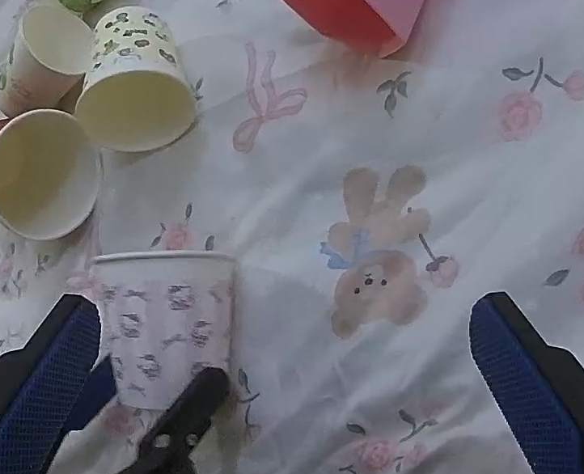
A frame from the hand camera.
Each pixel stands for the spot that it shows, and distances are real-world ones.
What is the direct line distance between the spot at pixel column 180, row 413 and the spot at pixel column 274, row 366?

about 5.8 centimeters

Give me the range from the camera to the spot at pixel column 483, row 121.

about 20.1 centimeters

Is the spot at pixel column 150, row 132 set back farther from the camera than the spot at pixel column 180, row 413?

yes

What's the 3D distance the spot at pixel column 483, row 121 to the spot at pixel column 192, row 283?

about 14.7 centimeters

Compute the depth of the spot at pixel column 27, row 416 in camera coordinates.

about 8.0 centimeters

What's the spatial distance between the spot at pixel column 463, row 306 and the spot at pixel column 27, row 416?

about 16.3 centimeters

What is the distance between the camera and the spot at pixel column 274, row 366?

about 23.7 centimeters

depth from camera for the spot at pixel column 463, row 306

about 19.2 centimeters

